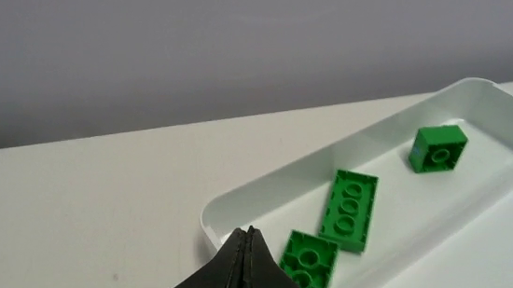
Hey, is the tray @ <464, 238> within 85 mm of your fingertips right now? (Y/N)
N
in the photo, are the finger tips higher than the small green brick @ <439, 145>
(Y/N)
N
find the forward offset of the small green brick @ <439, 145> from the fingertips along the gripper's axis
12 cm
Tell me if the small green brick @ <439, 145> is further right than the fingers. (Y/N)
Y
